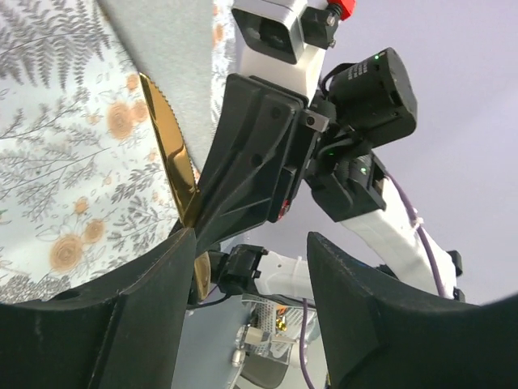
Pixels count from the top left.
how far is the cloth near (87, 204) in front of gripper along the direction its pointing around 149 millimeters
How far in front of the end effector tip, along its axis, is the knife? around 43 millimeters
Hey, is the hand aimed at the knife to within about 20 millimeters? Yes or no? no
